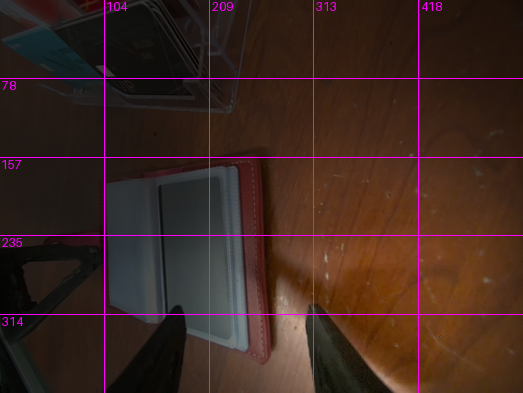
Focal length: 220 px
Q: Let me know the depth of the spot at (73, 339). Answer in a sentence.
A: The distance between the lens and the spot at (73, 339) is 0.221 meters.
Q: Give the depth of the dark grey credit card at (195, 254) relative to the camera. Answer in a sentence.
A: The depth of the dark grey credit card at (195, 254) is 0.132 meters.
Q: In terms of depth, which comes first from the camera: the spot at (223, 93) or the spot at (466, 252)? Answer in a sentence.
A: The spot at (223, 93) and the spot at (466, 252) differ in depth, and the closer of them is the spot at (466, 252).
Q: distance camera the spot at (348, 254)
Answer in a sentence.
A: The range from the camera to the spot at (348, 254) is 0.106 meters.
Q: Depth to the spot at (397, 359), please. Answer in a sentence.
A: From the viewpoint of this photo, the spot at (397, 359) is 0.099 meters away.
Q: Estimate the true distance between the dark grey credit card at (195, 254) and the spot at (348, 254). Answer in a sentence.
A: Measured in 3D, the distance from the dark grey credit card at (195, 254) to the spot at (348, 254) is 0.085 meters.
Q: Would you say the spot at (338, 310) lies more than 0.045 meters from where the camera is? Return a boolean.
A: true
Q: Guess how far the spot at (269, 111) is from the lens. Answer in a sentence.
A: From the lens, the spot at (269, 111) is about 0.122 meters away.
